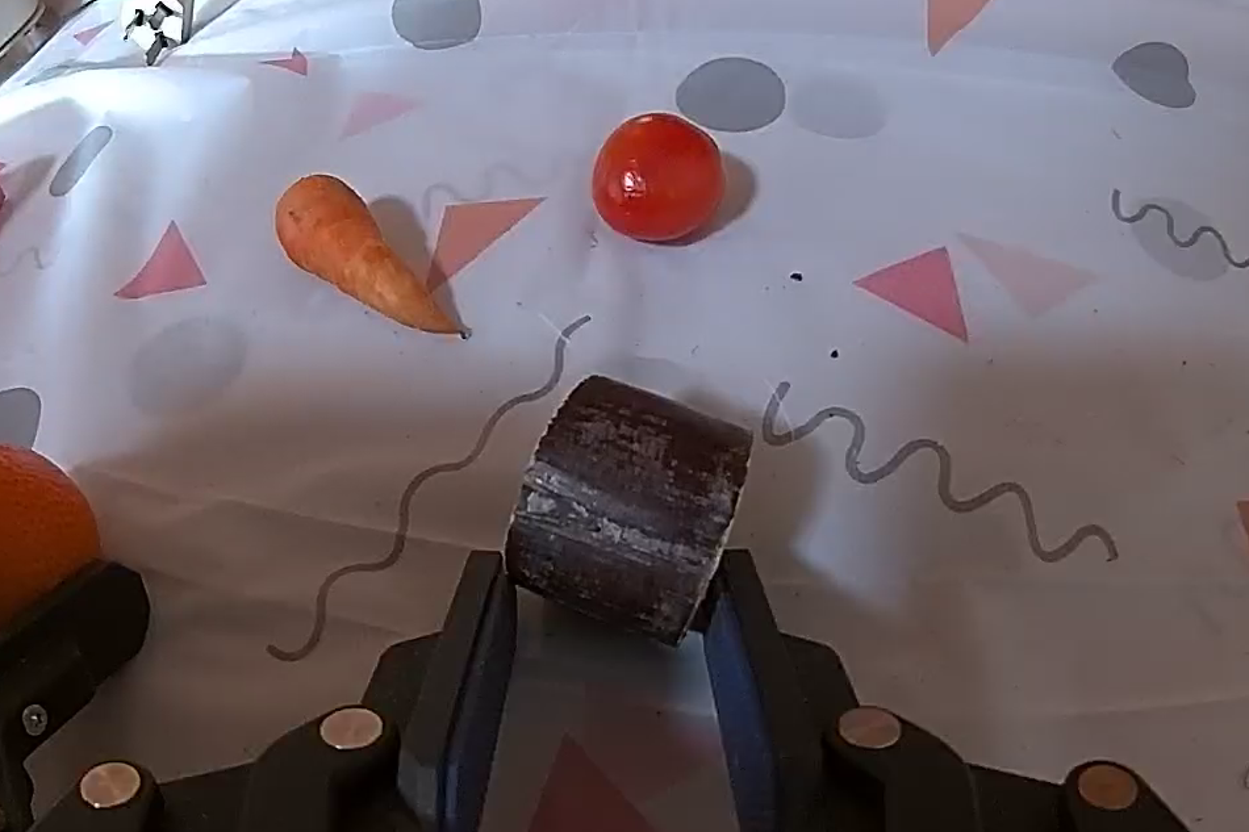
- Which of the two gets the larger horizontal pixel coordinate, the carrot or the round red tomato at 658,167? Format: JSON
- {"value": "the round red tomato"}
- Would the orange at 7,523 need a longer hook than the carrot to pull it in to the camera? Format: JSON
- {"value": "no"}
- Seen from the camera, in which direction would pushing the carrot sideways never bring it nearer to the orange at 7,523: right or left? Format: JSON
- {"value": "right"}
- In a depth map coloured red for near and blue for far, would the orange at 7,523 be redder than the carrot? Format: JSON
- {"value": "yes"}
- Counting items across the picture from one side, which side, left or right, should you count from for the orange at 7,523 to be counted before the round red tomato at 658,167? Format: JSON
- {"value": "left"}
